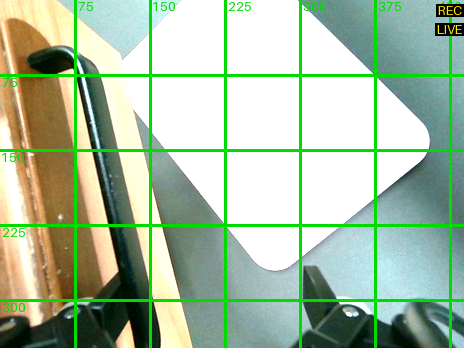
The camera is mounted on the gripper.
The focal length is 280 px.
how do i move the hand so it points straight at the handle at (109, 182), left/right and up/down 47mm left; 53mm up
